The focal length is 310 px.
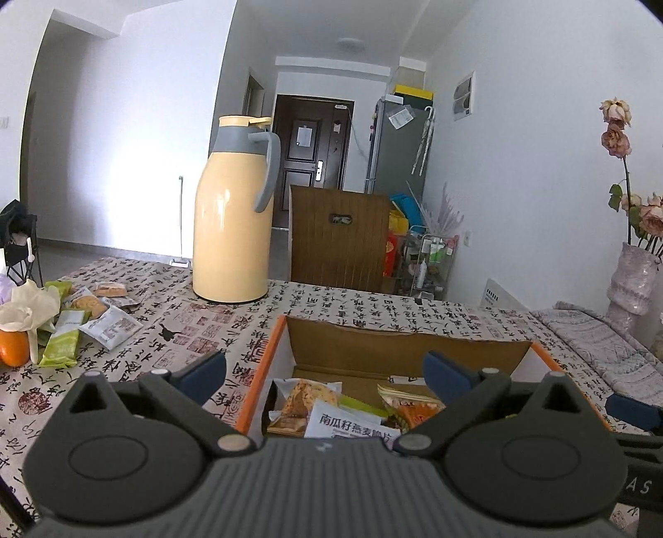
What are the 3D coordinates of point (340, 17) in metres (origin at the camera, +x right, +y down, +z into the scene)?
(0.154, -2.709, 2.377)

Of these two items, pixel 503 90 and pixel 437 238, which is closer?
pixel 503 90

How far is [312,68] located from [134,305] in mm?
4665

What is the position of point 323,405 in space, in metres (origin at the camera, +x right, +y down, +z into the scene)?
(-0.002, 0.089, 0.202)

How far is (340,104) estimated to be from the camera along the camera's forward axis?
13.973ft

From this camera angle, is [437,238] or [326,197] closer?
[326,197]

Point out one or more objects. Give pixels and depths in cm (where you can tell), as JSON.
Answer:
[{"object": "yellow thermos jug", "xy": [232, 215], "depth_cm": 46.2}, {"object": "biscuit packet", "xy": [308, 399]}, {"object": "white packet", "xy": [354, 421], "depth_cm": 19.4}, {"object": "orange-red packet", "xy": [414, 409], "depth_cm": 27.6}, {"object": "crumpled tissue", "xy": [27, 306]}, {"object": "open cardboard box", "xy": [410, 345], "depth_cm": 34.4}]

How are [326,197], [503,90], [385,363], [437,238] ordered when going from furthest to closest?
1. [437,238]
2. [503,90]
3. [326,197]
4. [385,363]

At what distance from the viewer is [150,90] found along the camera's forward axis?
7.130 ft

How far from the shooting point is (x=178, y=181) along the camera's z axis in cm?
247.7

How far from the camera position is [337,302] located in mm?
571

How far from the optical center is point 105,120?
88.10 inches

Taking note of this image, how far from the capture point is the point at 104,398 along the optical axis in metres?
0.066

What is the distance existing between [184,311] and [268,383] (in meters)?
0.264

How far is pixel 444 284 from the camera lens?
2.112m

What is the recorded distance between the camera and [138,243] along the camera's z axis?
8.758 ft

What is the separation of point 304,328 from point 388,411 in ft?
0.423

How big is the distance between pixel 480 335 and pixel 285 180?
4.572m
